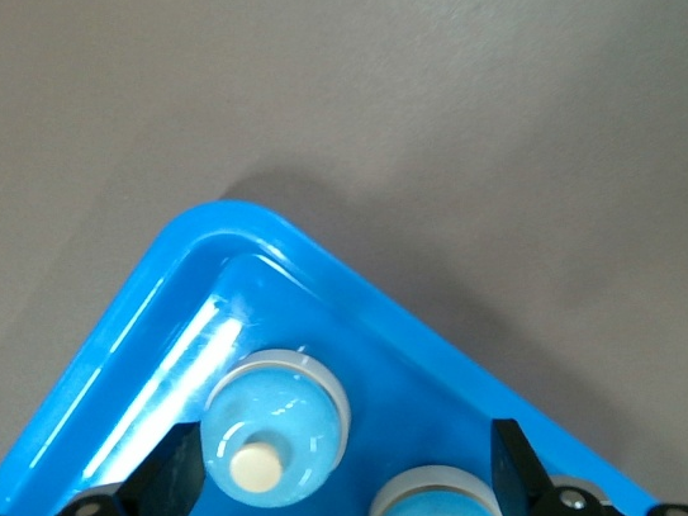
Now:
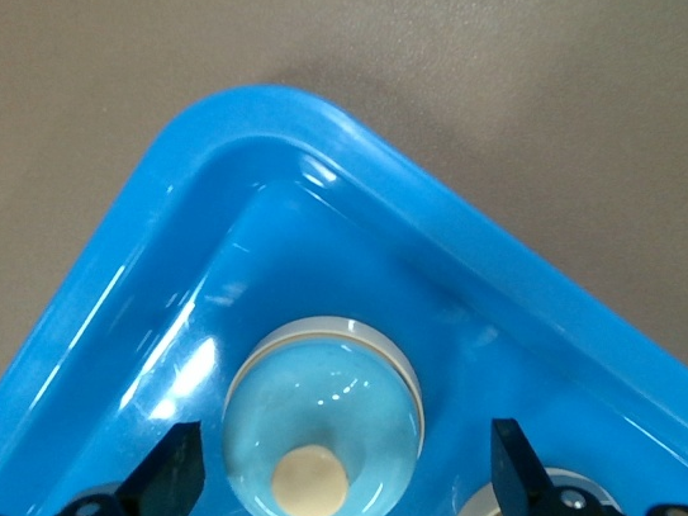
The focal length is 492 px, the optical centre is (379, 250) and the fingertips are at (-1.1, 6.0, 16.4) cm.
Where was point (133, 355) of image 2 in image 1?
[148, 368]
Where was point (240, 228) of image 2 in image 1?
[221, 285]
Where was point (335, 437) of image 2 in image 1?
[278, 437]
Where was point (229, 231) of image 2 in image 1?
[214, 287]
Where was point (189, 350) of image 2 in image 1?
[182, 370]
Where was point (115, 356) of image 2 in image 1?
[136, 367]
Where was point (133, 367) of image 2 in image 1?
[144, 379]
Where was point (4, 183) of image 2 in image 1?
[55, 245]
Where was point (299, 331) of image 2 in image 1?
[262, 360]
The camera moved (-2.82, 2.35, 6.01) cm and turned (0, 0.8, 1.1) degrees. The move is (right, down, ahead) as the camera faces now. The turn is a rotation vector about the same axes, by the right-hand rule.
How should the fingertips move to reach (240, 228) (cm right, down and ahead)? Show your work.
Match in image 1: (221, 285)
Lens distortion: small
With the camera's turn undone = (221, 285) rotated by (0, -0.8, -1.1) degrees = (214, 288)
Shift in y = 288 − 228 = 60 px
Pixels from centre = 288 − 250 = 38 px
Depth = (focal length × move down − pixels from centre × move ahead) / shift = (492 × 2.35 − 38 × 6.01) / 60 = (1156.2 − 228.38) / 60 = 927.82 / 60 = 15.5 cm
Right of the camera = (x − centre x) × depth / focal length = (240 − 379) × 15.5 / 492 = -4.4 cm
Down from the camera = (y − centre y) × depth / focal length = (228 − 250) × 15.5 / 492 = -0.7 cm
From the fingertips = (right, down, depth) − fingertips = (-4.4, -0.7, 15.5) − (-1.1, 6.0, 16.4) = (-3.3, -6.7, -0.9) cm
Between the fingers? no
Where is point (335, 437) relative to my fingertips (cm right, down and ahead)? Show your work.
Match in image 1: (278, 437)
Lens distortion: small
With the camera's turn undone = (278, 437) rotated by (0, -0.8, -1.1) degrees = (274, 440)
Shift in x = 274 − 335 = -61 px
Pixels from centre = 274 − 379 = -105 px
Depth = (focal length × move right − pixels from centre × move ahead) / shift = (492 × (-2.82) − (-105) × 6.01) / (-61) = (-1387.44 − (-631.05)) / (-61) = -756.39 / (-61) = 12.4 cm
Right of the camera = (x − centre x) × depth / focal length = (335 − 379) × 12.4 / 492 = -1.1 cm
Down from the camera = (y − centre y) × depth / focal length = (437 − 250) × 12.4 / 492 = 4.7 cm
From the fingertips = (right, down, depth) − fingertips = (-1.1, 4.7, 12.4) − (-1.1, 6.0, 16.4) = (0.0, -1.3, -4.0) cm
Between the fingers? maybe
